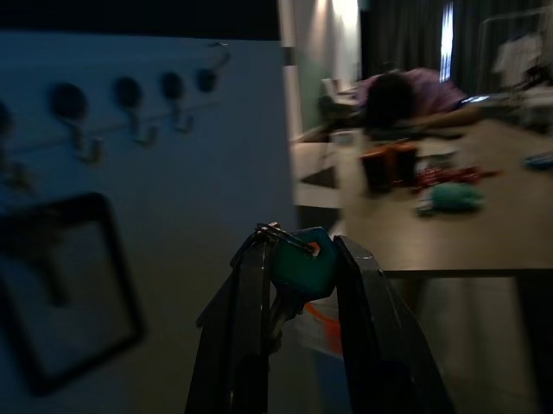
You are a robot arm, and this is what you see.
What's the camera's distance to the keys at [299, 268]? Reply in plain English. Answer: The distance between the lens and the keys at [299, 268] is 10 cm.
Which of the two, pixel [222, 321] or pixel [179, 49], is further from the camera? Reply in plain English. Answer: Between pixel [222, 321] and pixel [179, 49], the one lying at greater depth is pixel [179, 49].
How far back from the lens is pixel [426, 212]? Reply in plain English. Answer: The camera sees pixel [426, 212] at a depth of 70 cm.
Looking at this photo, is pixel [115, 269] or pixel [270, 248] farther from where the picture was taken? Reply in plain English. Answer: Comparing pixel [270, 248] and pixel [115, 269], the more distant object is pixel [115, 269].
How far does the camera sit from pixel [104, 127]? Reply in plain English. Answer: The z-distance from the camera to pixel [104, 127] is 21 cm.
